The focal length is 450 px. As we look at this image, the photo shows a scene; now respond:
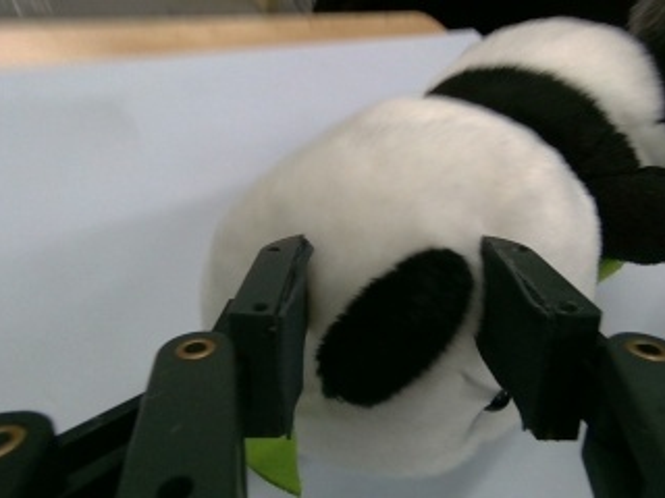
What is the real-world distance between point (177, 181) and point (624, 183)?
0.21m

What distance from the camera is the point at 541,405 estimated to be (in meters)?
0.07

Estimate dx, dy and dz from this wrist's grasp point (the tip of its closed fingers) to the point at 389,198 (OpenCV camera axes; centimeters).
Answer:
(0.0, -2.1, 0.7)

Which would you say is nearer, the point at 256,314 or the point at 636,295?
the point at 256,314

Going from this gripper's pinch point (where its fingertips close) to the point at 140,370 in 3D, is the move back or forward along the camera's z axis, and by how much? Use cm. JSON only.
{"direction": "forward", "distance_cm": 7.2}

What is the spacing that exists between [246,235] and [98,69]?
0.24 meters

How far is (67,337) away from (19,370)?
0.062 feet

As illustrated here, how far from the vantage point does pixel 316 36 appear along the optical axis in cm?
46.2

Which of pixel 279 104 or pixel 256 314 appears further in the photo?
pixel 279 104

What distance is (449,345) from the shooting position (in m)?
0.12

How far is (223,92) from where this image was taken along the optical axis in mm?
316

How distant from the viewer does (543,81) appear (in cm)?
15.0

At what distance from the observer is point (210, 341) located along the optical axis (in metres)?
0.07

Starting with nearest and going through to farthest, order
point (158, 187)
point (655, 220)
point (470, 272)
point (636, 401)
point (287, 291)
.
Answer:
point (636, 401) < point (287, 291) < point (470, 272) < point (655, 220) < point (158, 187)

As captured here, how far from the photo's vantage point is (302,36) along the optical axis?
1.484ft

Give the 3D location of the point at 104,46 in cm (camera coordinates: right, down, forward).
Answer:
(-16.8, -15.0, 34.0)

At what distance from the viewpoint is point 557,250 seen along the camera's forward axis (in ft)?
0.39

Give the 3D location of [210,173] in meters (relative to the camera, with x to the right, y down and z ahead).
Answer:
(-0.070, -0.044, 0.264)

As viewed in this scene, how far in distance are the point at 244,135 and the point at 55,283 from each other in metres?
0.14

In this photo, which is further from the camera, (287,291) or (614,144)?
(614,144)

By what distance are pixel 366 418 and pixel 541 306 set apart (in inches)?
2.77

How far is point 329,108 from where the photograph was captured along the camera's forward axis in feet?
1.14

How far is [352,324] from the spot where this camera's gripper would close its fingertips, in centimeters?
1.6

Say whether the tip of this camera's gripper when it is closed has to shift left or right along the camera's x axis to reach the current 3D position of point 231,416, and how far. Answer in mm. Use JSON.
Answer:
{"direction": "left", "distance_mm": 27}

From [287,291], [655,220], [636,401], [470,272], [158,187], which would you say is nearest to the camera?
[636,401]

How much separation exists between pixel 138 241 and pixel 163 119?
96 millimetres

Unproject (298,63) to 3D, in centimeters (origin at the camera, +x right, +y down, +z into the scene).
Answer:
(-2.8, -15.4, 37.4)
